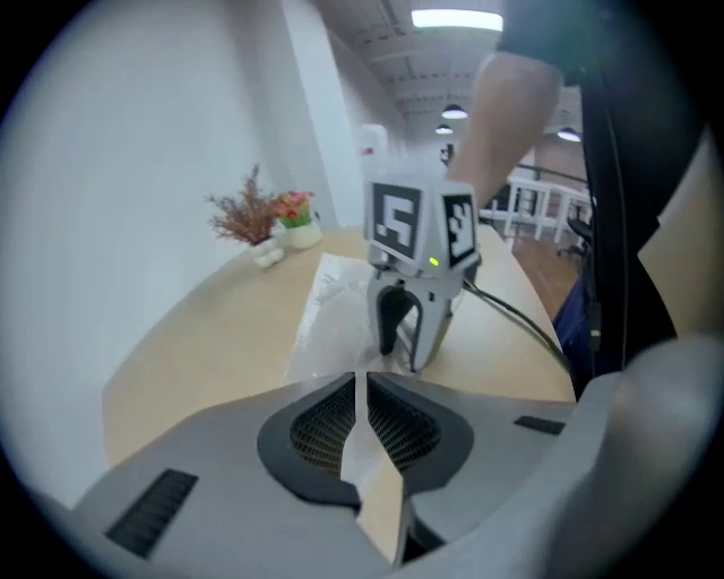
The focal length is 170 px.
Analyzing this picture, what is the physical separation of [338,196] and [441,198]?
1.105 meters

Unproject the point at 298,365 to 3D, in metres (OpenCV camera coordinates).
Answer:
(-0.087, 0.113, 0.224)

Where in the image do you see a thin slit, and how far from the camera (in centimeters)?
(360, 379), 19.3 centimeters

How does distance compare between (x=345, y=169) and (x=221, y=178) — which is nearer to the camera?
(x=221, y=178)

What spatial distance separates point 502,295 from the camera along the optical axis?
0.267 metres

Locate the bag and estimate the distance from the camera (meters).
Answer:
(334, 304), 0.313 meters

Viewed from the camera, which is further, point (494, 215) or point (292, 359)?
point (494, 215)

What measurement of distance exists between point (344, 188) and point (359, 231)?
2.309 feet

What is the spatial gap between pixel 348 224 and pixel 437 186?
46.26 inches

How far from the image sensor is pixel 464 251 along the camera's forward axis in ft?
0.381

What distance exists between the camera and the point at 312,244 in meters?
0.572

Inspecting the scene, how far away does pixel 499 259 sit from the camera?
13.85 inches

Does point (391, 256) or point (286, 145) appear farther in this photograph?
point (286, 145)

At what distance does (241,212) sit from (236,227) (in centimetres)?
4.7

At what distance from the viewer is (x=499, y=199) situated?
2.134 meters

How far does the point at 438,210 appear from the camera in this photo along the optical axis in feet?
0.318

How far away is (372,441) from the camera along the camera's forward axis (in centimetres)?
13.6

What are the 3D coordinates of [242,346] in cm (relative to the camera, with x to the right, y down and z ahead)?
(-20.9, 10.8, 26.5)

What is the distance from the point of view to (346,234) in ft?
1.949
